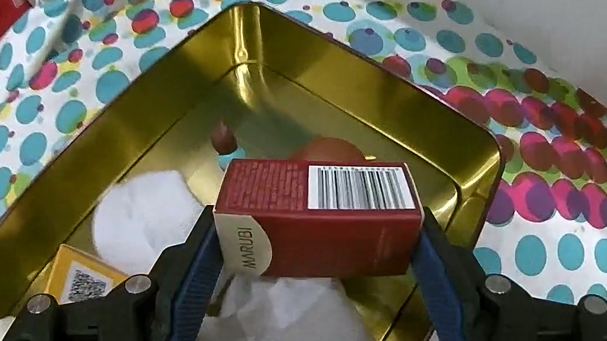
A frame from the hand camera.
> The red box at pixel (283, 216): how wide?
Roughly 4 cm
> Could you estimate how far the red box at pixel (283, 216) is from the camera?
Roughly 10 cm
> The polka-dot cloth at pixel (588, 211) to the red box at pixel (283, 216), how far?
Roughly 22 cm
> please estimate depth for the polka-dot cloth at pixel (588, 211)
Roughly 19 cm
